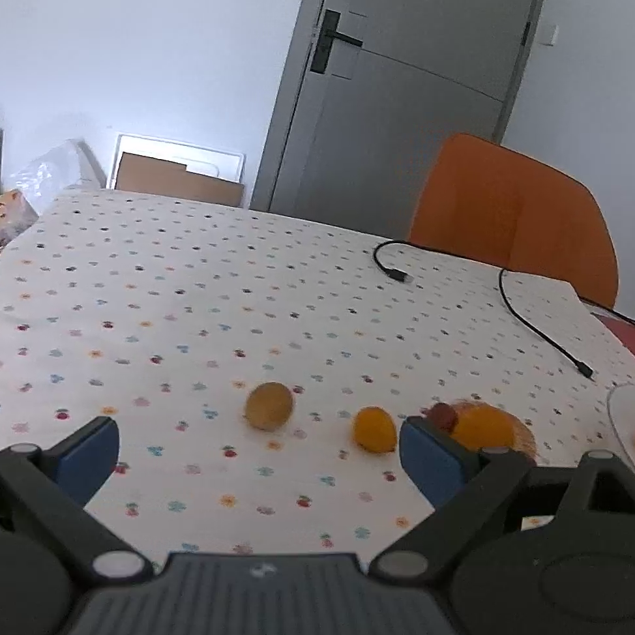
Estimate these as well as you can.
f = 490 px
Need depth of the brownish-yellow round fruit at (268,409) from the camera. Around 263 mm.
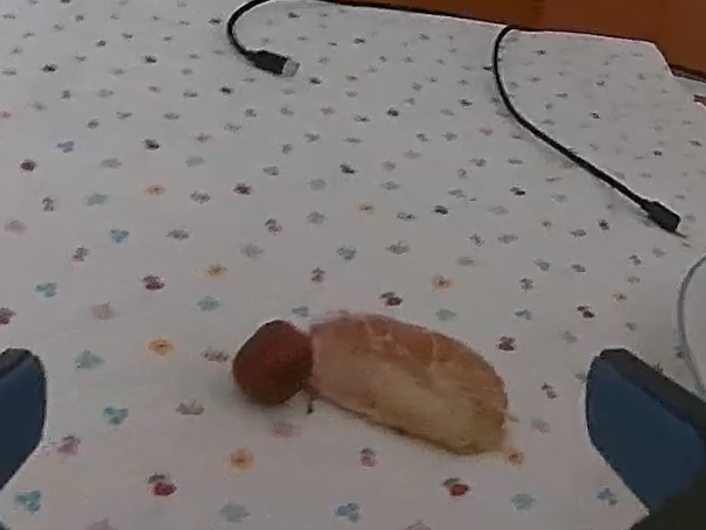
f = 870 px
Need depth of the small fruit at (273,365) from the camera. Around 263 mm.
